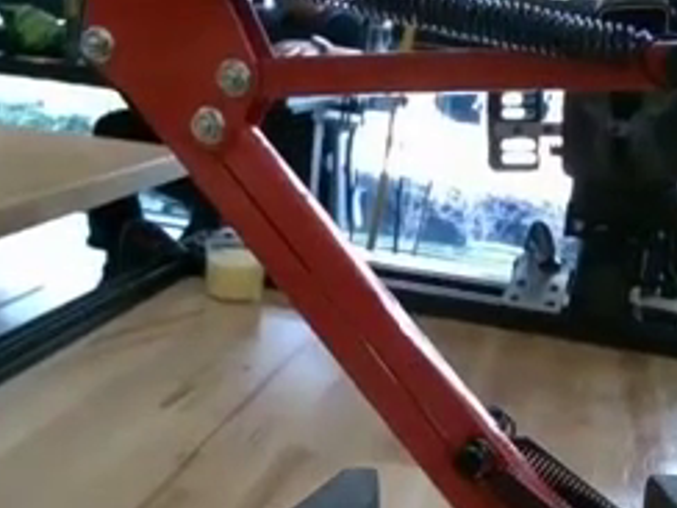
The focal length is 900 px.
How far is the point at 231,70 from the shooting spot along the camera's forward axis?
9.11 inches

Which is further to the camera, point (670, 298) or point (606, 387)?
point (670, 298)

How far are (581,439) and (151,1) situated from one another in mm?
412

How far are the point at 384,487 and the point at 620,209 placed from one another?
0.359m

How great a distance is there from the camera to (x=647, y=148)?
1.871 ft

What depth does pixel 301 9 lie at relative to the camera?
0.752 feet

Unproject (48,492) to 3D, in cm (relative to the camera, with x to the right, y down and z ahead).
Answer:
(-14.0, 11.6, 43.7)

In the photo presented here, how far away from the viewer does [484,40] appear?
21.8 cm

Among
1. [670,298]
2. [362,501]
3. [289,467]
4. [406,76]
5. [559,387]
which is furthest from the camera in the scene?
[670,298]

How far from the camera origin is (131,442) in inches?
19.53

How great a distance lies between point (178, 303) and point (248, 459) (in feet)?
0.873

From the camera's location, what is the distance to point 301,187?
9.37 inches

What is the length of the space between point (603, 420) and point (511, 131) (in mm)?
200

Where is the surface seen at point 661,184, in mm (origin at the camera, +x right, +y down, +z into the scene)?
(254, -54, 696)

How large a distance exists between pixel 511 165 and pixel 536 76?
40.0 centimetres

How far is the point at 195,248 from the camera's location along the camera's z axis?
0.814m

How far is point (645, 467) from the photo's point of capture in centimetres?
51.5

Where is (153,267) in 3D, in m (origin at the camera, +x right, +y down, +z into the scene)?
(-0.155, 0.014, 0.784)

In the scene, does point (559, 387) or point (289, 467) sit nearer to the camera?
point (289, 467)

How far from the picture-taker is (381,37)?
0.228 metres

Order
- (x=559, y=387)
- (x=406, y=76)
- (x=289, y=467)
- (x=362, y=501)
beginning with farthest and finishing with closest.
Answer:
(x=559, y=387) → (x=289, y=467) → (x=406, y=76) → (x=362, y=501)

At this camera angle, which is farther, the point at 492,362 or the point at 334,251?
the point at 492,362

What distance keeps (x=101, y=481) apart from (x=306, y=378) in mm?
185
